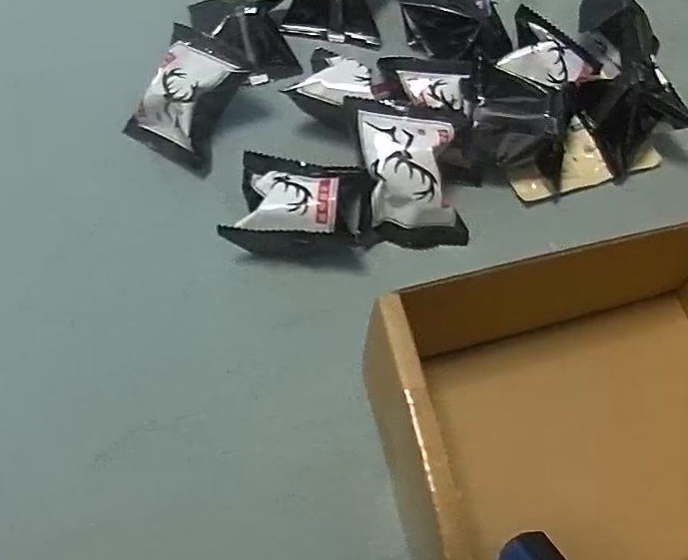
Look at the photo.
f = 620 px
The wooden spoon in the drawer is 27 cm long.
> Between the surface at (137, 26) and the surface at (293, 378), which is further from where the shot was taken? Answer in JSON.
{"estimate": "surface at (137, 26)"}
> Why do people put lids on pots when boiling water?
A lid traps heat, so the water boils faster.
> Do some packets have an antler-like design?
Yes, they do.
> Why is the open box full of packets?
The visible part of the box has no packets in it; they are lying on the surface outside it.
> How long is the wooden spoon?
The wooden spoon is 27 cm long.
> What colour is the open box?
Brown.
